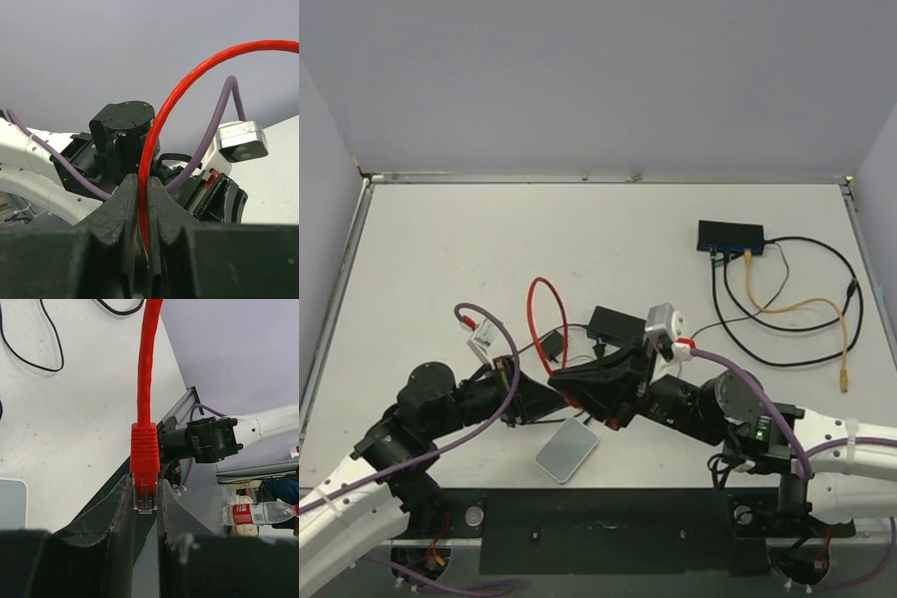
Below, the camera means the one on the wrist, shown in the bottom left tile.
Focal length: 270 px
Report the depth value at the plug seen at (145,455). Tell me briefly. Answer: 122 millimeters or so.
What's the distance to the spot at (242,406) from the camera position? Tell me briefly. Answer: Somewhere near 767 millimeters.
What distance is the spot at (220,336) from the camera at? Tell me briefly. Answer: Estimated at 699 millimeters.
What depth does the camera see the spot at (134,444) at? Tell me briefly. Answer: Approximately 122 millimeters.
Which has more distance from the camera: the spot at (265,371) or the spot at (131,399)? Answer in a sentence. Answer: The spot at (265,371), it's more distant.
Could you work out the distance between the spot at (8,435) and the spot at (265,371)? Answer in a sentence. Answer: I'd say 643 millimeters.
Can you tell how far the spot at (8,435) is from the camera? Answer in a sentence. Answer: I'd estimate 281 millimeters.
